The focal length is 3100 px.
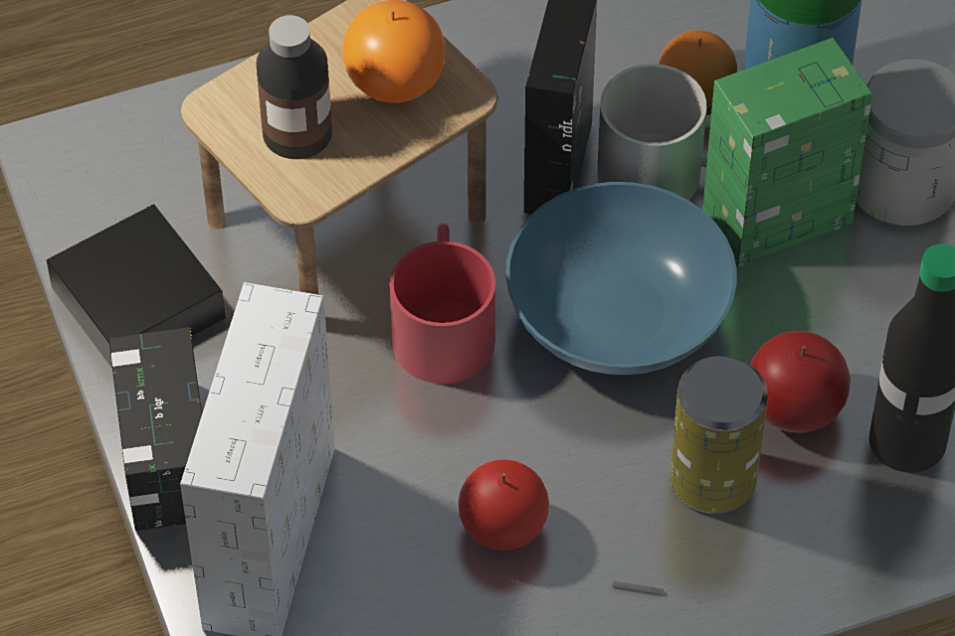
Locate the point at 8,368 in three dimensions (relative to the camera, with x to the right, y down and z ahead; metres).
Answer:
(-0.504, 0.054, 3.326)

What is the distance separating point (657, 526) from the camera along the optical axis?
2341 millimetres

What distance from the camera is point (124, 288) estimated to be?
2425 mm

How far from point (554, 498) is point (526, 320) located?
0.14 m

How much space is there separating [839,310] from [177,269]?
0.52 meters

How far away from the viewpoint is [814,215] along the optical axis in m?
2.47

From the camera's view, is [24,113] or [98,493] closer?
[98,493]

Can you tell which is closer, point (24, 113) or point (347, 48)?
point (347, 48)

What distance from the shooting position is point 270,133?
234.4 cm

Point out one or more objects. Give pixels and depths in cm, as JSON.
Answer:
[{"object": "can", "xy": [718, 433], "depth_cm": 225.4}, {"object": "jar", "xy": [909, 144], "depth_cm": 242.2}]

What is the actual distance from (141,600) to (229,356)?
3.336 ft

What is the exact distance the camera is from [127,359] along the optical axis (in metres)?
2.34

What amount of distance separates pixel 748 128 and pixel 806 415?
0.22 metres

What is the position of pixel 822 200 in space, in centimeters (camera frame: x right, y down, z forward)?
(27.4, -9.4, 246.0)

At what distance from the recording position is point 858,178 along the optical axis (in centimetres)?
245.9

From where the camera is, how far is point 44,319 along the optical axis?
336.4 centimetres

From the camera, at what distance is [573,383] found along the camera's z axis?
7.932ft

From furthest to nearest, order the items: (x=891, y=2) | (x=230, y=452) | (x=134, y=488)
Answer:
(x=891, y=2), (x=134, y=488), (x=230, y=452)
